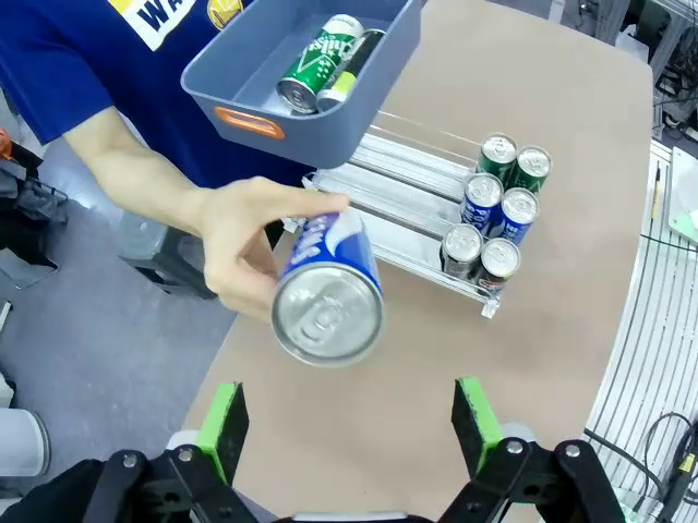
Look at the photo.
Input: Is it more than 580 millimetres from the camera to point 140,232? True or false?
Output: True
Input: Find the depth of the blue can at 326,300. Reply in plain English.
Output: Its depth is about 196 millimetres.
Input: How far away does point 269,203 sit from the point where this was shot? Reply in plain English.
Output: Approximately 271 millimetres.
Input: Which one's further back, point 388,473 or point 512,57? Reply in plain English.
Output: Point 512,57, by depth.
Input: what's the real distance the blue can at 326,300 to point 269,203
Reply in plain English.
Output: I'd say 107 millimetres.
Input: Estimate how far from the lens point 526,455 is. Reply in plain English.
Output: The depth is 91 millimetres.
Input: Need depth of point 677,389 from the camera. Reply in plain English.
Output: Close to 587 millimetres.
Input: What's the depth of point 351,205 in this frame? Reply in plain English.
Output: It's roughly 671 millimetres from the lens.
